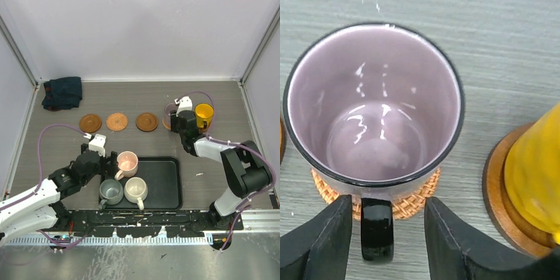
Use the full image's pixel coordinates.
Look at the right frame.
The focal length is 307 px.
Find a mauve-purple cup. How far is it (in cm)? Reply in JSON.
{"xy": [374, 104], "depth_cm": 21.6}
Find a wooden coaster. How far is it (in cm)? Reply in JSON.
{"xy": [501, 201], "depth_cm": 22.2}
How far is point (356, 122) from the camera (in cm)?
21.8
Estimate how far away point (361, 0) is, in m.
0.277
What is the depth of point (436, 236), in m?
0.108
